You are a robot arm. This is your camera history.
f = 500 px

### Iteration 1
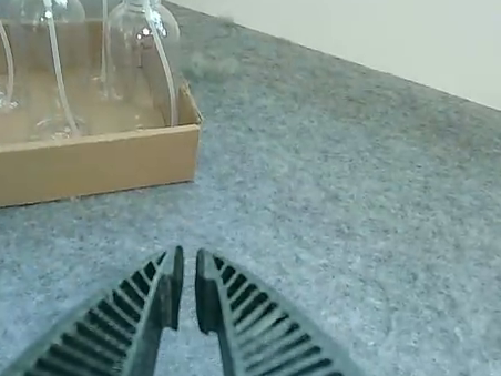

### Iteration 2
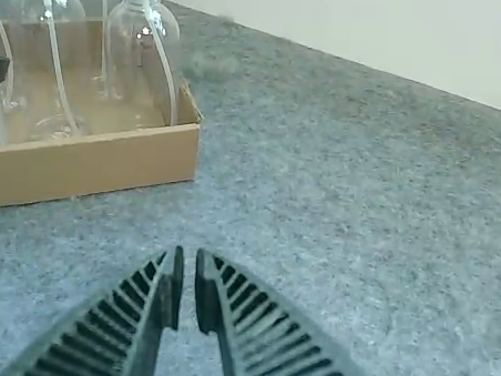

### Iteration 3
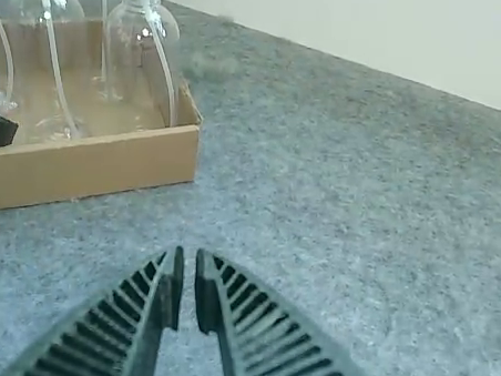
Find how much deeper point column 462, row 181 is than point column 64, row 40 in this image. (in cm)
8.1 centimetres
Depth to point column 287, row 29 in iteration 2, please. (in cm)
46.1 centimetres
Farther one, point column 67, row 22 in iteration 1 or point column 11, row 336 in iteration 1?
point column 67, row 22 in iteration 1
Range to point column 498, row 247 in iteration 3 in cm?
30.6 centimetres
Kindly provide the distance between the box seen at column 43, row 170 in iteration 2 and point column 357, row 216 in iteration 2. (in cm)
18.1 centimetres
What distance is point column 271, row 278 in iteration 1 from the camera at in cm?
26.0 centimetres
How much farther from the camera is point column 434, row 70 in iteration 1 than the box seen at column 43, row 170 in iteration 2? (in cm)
16.9 centimetres
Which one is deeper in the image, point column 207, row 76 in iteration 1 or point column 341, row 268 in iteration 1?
point column 207, row 76 in iteration 1
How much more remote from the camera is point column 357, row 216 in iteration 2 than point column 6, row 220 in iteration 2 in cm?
4.8 centimetres
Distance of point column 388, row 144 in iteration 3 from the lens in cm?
37.1 centimetres
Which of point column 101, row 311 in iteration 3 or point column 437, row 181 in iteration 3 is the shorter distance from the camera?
point column 101, row 311 in iteration 3
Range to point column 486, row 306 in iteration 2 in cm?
27.1 centimetres
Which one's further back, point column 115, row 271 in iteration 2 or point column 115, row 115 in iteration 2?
point column 115, row 115 in iteration 2
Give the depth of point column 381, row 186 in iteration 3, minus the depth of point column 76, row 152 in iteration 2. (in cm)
8.0 centimetres
